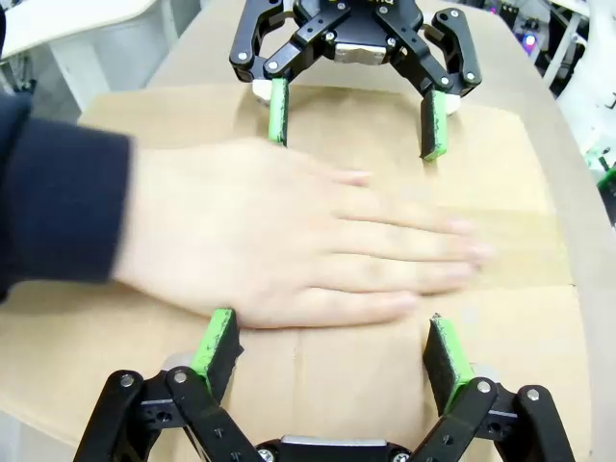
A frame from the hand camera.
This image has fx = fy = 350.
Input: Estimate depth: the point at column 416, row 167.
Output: 0.210 metres
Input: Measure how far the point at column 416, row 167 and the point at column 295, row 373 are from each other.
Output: 0.143 metres
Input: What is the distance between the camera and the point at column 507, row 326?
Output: 0.161 metres
